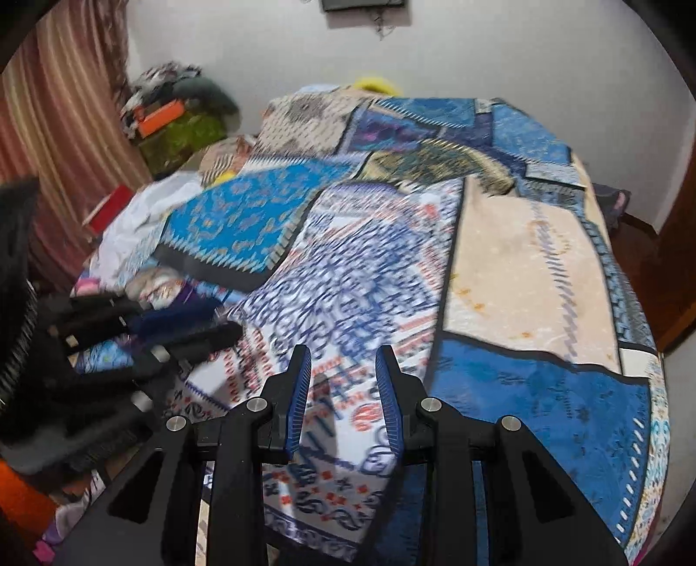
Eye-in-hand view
The camera is separated from the surface at (194, 178) by 0.88 m.
The camera is separated from the surface at (383, 384) by 0.10 m.
The camera is separated from the surface at (207, 368) by 0.16 m.
The camera is separated from the surface at (296, 276) by 0.18 m.
The camera is separated from the surface at (323, 444) by 0.12 m.
